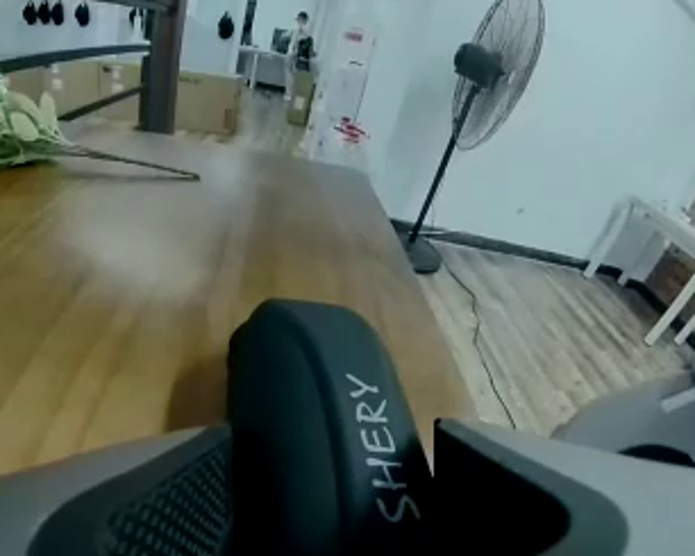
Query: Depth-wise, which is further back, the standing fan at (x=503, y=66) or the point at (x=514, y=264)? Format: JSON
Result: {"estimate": "point at (x=514, y=264)"}
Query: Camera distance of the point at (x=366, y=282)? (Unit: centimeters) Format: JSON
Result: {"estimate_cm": 26.4}
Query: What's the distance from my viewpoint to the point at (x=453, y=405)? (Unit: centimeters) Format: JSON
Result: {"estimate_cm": 18.9}
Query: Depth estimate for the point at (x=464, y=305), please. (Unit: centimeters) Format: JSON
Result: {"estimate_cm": 161.9}
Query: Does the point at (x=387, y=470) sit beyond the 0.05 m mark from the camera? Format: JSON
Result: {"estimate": true}
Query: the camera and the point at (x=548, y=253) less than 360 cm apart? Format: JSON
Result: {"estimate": true}
